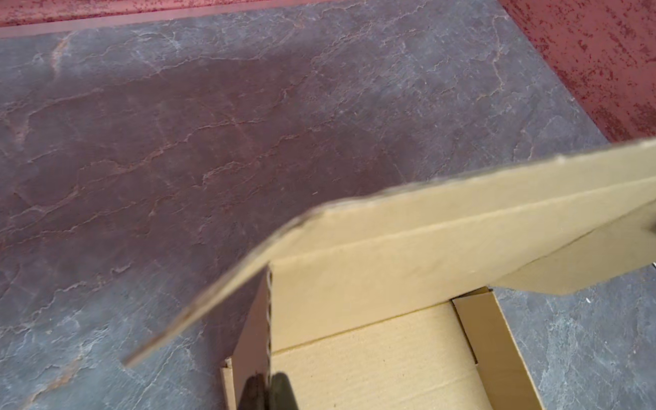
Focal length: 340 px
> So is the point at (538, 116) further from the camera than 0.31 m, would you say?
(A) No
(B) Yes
B
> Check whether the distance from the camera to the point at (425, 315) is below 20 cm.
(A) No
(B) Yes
A
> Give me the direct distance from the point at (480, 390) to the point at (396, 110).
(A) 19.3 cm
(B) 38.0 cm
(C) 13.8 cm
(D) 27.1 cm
D
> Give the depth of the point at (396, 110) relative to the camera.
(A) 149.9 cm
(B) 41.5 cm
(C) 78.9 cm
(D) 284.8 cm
B
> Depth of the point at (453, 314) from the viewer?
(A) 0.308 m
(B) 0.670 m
A
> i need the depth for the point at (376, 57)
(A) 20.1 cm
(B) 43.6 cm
B
